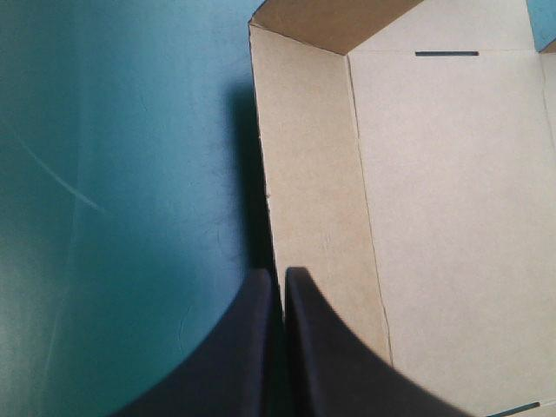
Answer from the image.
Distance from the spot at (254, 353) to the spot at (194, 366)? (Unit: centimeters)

About 1.1 centimeters.

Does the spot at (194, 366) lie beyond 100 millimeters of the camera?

No.

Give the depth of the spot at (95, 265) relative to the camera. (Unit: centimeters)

About 25.2 centimeters.

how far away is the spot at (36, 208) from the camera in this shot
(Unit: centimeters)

About 25.0 centimeters.

